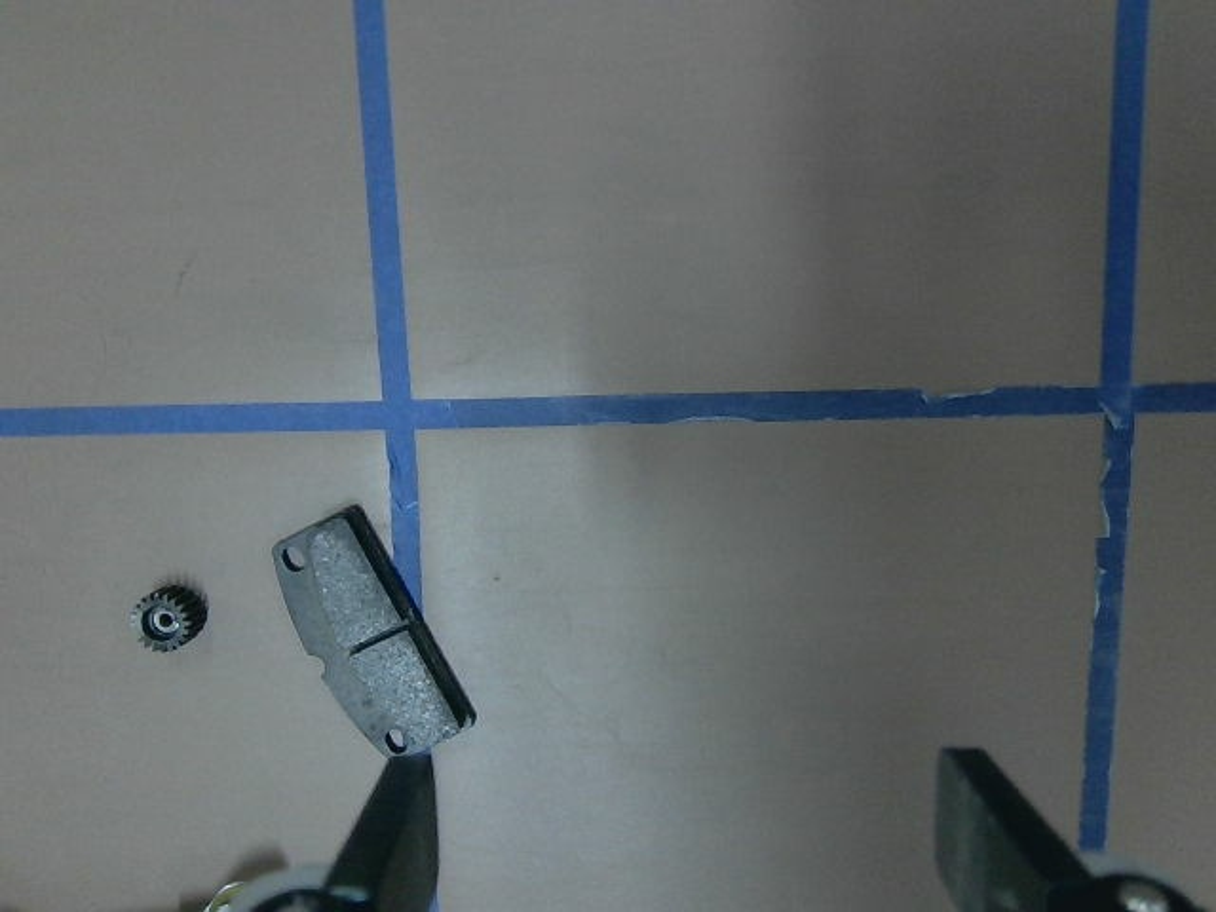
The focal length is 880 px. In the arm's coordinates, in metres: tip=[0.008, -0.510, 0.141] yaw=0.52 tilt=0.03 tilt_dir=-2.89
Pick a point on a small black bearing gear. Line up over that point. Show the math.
Small black bearing gear: pixel (171, 616)
Where the gripper would land: (666, 580)
Offset right in the image ~ -0.173 m
Offset up in the image ~ -0.009 m
Image right, in the arm's axes = (cos(yaw), sin(yaw)) = (cos(0.52), sin(0.52)) = (0.868, 0.497)
Image up, in the arm's axes = (-sin(yaw), cos(yaw)) = (-0.497, 0.868)
Move = offset right * image right + offset up * image up = -0.173 * (0.868, 0.497) + (-0.009) * (-0.497, 0.868) = (-0.146, -0.094) m
New position = tip + move = (0.008, -0.510) + (-0.146, -0.094) = (-0.138, -0.604) m
Length of the move = sqrt((-0.146)**2 + (-0.094)**2) = 0.174 m
Already lined up (within 0.02 m)? 0.174 >= 0.02, so no
